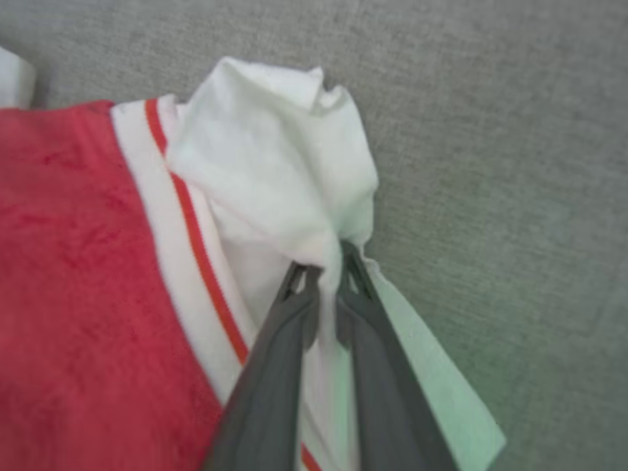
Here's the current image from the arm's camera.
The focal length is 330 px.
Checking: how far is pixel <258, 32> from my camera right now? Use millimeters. Pixel <258, 32> sits about 95 millimeters away.
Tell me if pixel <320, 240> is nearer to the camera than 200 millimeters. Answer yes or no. yes
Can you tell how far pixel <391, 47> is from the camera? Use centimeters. 9.1 centimeters, roughly.
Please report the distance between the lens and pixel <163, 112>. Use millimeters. Roughly 100 millimeters from the viewpoint.
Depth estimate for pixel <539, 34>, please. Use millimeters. I'd say 86 millimeters.
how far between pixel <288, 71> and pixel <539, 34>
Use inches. It's about 2.7 inches.
